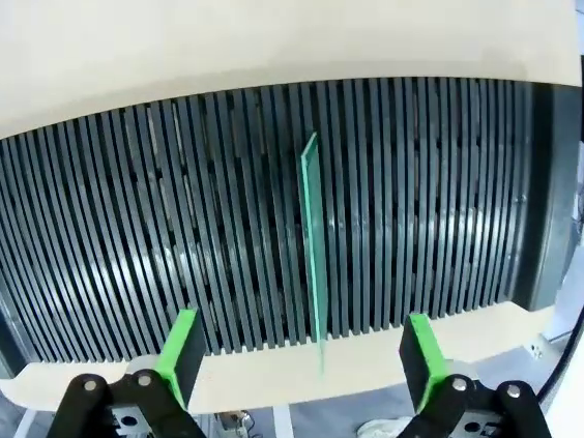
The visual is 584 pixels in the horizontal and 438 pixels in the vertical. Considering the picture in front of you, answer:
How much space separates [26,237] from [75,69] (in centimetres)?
11.8

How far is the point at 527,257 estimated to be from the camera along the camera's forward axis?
24.9 centimetres

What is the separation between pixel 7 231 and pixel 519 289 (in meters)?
0.392

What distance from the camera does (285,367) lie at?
29.0cm

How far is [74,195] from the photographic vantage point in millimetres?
206

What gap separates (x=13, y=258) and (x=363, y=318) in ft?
0.860

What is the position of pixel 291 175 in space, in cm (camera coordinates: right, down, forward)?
(0.0, -2.6, 22.2)

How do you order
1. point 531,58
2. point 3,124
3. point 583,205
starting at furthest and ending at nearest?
1. point 583,205
2. point 531,58
3. point 3,124

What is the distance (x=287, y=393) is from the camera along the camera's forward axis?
30.5cm

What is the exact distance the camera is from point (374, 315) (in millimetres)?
261

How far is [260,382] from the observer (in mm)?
294

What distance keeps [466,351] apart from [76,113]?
38.7cm

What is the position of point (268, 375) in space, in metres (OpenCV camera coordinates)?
(-0.020, 0.131, 0.292)

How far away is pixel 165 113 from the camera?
199mm

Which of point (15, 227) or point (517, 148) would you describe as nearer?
point (15, 227)

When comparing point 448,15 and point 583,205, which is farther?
point 583,205

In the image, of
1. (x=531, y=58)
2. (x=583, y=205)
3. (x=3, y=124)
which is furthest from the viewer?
(x=583, y=205)

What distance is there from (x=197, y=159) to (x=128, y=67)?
3.02 inches

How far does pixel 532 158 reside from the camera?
0.228 meters

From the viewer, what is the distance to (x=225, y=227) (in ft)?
0.741

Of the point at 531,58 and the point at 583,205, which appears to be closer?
the point at 531,58

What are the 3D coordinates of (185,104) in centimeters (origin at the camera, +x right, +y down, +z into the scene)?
(-6.0, -6.5, 19.8)

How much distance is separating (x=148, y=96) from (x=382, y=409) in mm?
1807
